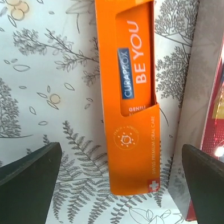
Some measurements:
<question>whats the distance gripper tips -> the orange carton at pixel (128, 97)</question>
<answer>The distance separating the orange carton at pixel (128, 97) from the fingertips is 3.5 cm.</answer>
